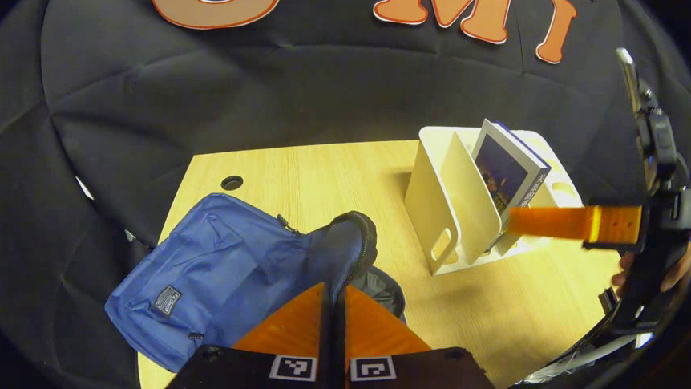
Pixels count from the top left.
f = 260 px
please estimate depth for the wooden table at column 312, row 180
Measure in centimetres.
Estimated at 60.2 centimetres.
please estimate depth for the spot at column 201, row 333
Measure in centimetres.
Estimated at 26.3 centimetres.
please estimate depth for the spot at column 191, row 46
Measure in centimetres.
Estimated at 37.0 centimetres.
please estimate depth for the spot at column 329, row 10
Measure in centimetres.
Estimated at 36.5 centimetres.
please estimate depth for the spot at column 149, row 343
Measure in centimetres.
Estimated at 19.9 centimetres.
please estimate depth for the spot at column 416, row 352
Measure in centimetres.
Estimated at 7.1 centimetres.
